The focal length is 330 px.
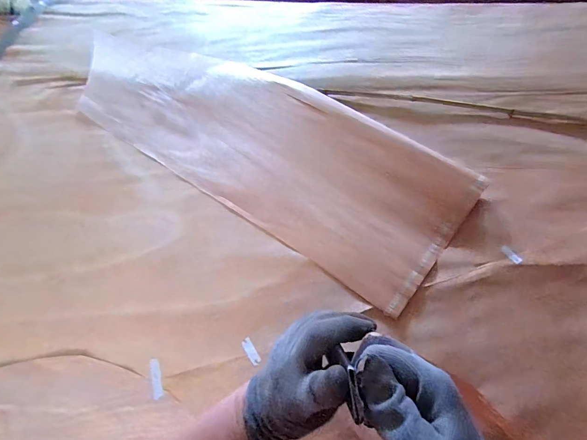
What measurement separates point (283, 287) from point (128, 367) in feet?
0.83

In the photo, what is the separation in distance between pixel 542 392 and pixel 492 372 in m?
0.07

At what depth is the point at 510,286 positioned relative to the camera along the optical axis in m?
0.47

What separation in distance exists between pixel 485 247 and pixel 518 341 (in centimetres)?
14.7

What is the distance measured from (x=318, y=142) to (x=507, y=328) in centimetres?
45.5

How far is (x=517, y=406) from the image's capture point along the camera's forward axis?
1.362 feet

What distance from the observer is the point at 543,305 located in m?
0.45

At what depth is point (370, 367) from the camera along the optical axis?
190mm

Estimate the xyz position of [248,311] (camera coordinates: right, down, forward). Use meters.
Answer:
(-0.068, 0.144, 0.526)

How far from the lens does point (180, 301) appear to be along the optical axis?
0.56 m

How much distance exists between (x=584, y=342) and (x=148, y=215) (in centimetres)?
73.4

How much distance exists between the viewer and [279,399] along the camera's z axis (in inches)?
9.83

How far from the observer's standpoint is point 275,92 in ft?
2.41

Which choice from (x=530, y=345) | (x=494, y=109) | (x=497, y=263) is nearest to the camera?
(x=530, y=345)

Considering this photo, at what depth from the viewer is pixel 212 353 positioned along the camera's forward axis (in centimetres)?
50.2

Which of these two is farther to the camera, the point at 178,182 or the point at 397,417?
the point at 178,182

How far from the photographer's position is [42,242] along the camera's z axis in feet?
2.03

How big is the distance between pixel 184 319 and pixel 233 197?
0.746 ft

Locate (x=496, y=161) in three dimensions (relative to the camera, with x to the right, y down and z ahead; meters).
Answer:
(0.391, -0.112, 0.596)

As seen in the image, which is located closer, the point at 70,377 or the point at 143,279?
the point at 70,377

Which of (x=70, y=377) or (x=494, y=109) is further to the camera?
(x=494, y=109)

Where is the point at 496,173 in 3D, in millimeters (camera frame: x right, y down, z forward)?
(388, -88, 591)

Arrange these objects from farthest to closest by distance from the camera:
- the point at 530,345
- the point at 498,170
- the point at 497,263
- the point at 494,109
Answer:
the point at 494,109, the point at 498,170, the point at 497,263, the point at 530,345
